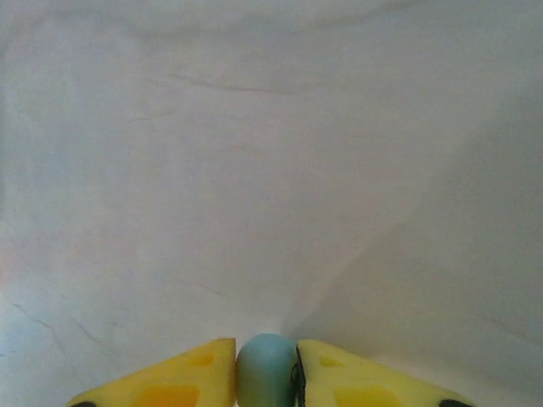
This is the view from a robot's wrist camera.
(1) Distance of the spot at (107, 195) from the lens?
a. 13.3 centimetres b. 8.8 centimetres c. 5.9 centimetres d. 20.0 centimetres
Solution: a. 13.3 centimetres
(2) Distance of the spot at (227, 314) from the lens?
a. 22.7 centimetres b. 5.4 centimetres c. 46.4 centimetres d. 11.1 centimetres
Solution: d. 11.1 centimetres
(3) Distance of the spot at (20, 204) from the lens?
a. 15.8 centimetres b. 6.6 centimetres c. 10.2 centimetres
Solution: a. 15.8 centimetres
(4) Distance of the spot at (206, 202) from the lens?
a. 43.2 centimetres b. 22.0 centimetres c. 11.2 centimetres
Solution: c. 11.2 centimetres
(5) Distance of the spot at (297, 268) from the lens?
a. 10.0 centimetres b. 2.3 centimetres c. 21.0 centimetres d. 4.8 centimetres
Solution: a. 10.0 centimetres
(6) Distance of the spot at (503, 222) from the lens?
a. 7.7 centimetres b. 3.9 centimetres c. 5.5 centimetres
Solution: a. 7.7 centimetres
